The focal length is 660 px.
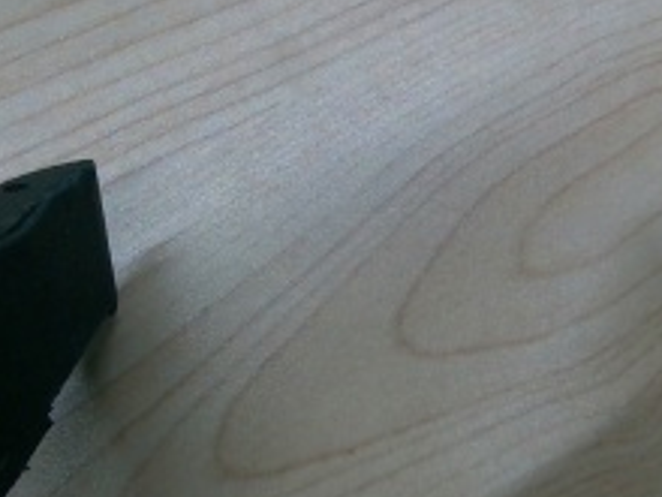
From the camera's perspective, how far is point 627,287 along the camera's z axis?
0.314 feet

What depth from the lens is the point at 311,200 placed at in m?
0.103

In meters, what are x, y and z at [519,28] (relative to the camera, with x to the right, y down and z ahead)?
(0.033, -0.039, 0.112)

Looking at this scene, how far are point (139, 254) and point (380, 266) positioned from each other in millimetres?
37

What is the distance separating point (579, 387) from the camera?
0.300 ft

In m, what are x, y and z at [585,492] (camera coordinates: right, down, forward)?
(0.034, 0.032, 0.087)

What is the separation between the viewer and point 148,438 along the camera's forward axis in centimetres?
9.3

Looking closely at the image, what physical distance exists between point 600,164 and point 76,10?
95 millimetres

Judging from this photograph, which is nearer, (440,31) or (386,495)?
(386,495)

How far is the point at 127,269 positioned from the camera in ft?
0.331

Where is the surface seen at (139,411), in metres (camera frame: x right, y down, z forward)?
(-0.026, 0.022, 0.094)

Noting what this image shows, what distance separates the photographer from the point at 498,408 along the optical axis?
0.299ft

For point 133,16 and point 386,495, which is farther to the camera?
point 133,16

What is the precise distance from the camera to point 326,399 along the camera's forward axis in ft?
0.305

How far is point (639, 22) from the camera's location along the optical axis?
0.111m

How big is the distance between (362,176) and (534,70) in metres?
0.036

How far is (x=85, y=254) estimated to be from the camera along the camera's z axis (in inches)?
3.27

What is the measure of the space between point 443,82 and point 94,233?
6.1 centimetres

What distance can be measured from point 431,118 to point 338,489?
0.058 meters

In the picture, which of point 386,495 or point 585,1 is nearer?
point 386,495

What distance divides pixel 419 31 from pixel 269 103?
0.030 meters
